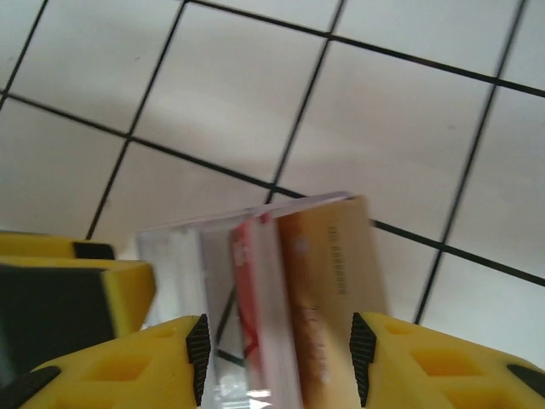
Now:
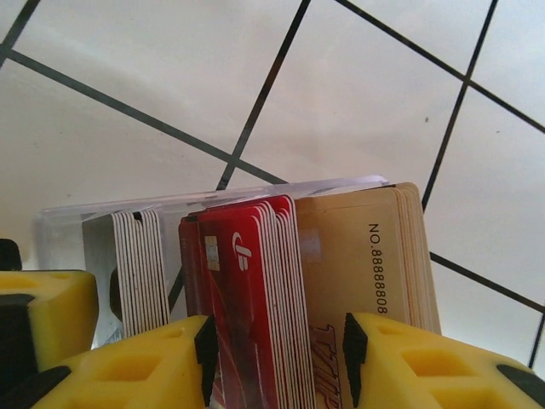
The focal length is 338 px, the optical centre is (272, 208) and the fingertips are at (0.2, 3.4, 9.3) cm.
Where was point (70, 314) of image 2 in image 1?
[133, 288]
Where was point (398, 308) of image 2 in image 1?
[356, 290]
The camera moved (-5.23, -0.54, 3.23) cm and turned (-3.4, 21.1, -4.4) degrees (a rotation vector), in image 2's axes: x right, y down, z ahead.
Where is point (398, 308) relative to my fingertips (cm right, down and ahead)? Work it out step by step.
In image 1: (356, 290)
Lens distortion: small
Without the rotation = (356, 290) rotated by (3.4, -21.1, 4.4) degrees = (224, 269)
Disparity in x = 224 - 398 = -174 px
Pixels from centre = 224 - 272 = -48 px
Depth = (focal length * move right - pixels from centre * move ahead) / disparity = (338 * (-5.23) - (-48) * 3.23) / (-174) = (-1767.74 - (-155.04)) / (-174) = -1612.7 / (-174) = 9.3 cm
Right of the camera = (x - centre x) * depth / focal length = (398 - 272) * 9.3 / 338 = 3.5 cm
Down from the camera = (y - centre y) * depth / focal length = (308 - 208) * 9.3 / 338 = 2.8 cm
Offset = (right, down, depth) - fingertips = (3.5, 2.8, 9.3) - (0.2, 3.4, 9.3) = (3.3, -0.6, 0.0) cm
If I closed now, would that point be between the fingertips? maybe
